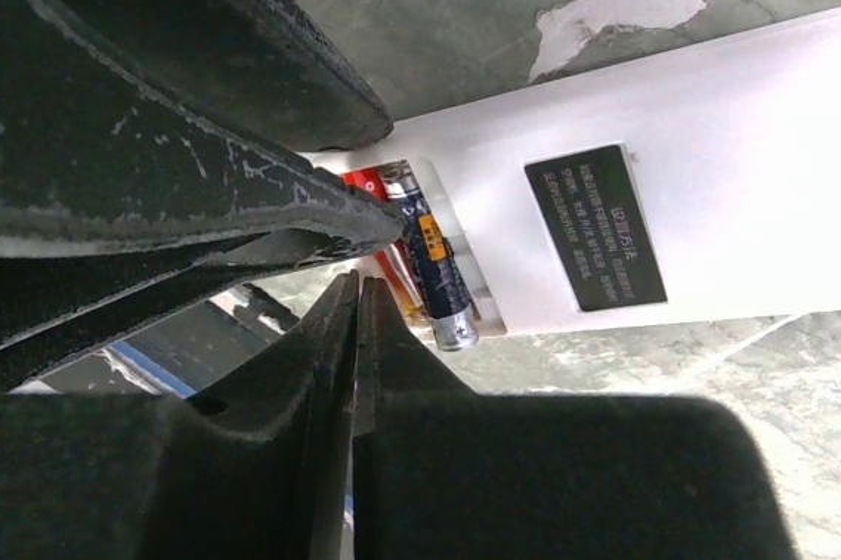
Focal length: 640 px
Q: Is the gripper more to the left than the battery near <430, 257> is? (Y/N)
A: Y
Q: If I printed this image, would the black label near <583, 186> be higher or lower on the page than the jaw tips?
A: Higher
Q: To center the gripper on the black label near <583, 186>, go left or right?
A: Right
